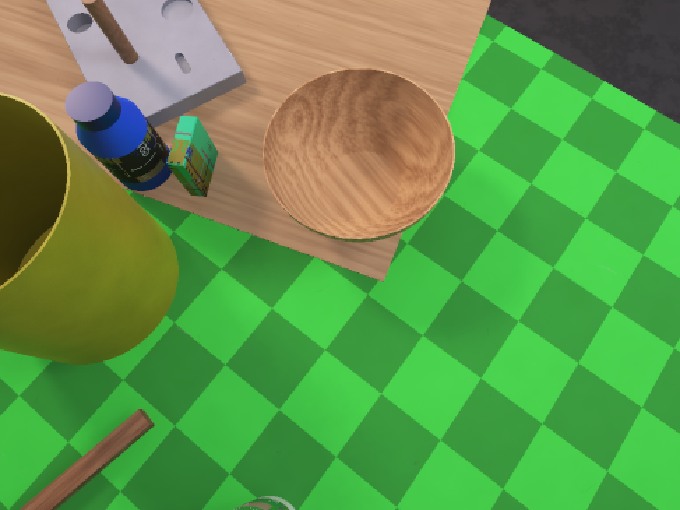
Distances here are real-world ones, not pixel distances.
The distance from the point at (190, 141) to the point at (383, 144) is 0.14 m.
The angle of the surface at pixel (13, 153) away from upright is 0 degrees.
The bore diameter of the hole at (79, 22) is 0.02 m.
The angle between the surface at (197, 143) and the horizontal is 89 degrees.
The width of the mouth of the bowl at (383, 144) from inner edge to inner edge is 0.13 m.
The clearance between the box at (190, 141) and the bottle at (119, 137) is 0.02 m.
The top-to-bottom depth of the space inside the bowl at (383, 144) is 0.06 m.
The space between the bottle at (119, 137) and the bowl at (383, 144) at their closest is 0.08 m.
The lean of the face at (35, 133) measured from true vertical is 0 degrees.
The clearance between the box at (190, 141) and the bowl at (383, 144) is 0.05 m.
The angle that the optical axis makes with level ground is 72 degrees.
